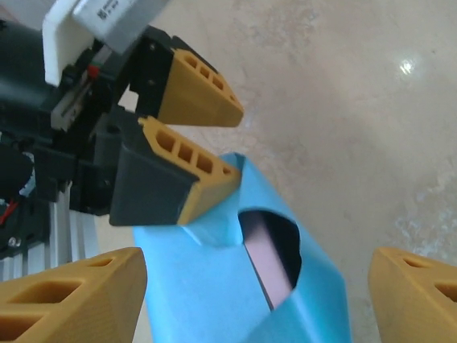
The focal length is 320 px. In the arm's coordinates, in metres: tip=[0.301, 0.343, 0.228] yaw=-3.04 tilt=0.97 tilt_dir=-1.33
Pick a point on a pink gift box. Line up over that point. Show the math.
Pink gift box: at (269, 266)
Going straight down, the gripper lands at: (287, 283)
Error right in the image ≈ -0.008 m
Error up in the image ≈ 0.008 m
Image right, in the arm's axes = (cos(yaw), sin(yaw)) = (cos(-3.04), sin(-3.04)) = (-0.995, -0.101)
Image up, in the arm's axes = (-sin(yaw), cos(yaw)) = (0.101, -0.995)
Move = error right × image right + error up × image up = -0.008 × (-0.995, -0.101) + 0.008 × (0.101, -0.995) = (0.009, -0.007) m
New position = tip + move = (0.301, 0.343) + (0.009, -0.007) = (0.310, 0.336) m
Length of the move = √(0.009² + (-0.007)²) = 0.011 m
Lined up before the move (within 0.02 m)? 0.011 < 0.02, so yes
